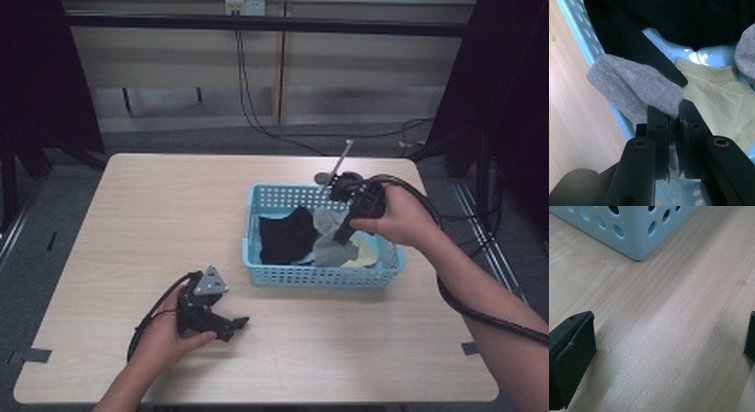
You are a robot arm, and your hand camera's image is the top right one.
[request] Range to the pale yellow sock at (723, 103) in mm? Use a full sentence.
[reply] In this image, the depth of the pale yellow sock at (723, 103) is roughly 202 millimetres.
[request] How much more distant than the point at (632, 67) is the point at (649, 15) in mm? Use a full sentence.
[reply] Measured from the camera, the point at (649, 15) sits behind the point at (632, 67) by 99 millimetres.
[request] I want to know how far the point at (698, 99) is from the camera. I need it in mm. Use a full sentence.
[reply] In camera coordinates, the point at (698, 99) has a depth of 212 millimetres.
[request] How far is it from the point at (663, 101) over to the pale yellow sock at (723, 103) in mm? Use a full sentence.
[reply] Taking depth into account, the point at (663, 101) and the pale yellow sock at (723, 103) are 118 millimetres apart.
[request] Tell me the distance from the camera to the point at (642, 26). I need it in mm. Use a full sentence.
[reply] The point at (642, 26) lies at roughly 209 millimetres from the camera.
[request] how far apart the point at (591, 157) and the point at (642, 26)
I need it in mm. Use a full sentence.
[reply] The vector from the point at (591, 157) to the point at (642, 26) has a length of 174 millimetres.
